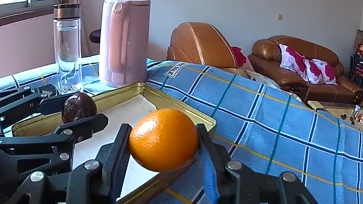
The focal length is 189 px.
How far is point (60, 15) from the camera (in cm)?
34.2
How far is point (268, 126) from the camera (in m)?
0.346
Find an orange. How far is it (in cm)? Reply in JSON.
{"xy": [163, 139], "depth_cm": 9.0}
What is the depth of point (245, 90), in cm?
42.2
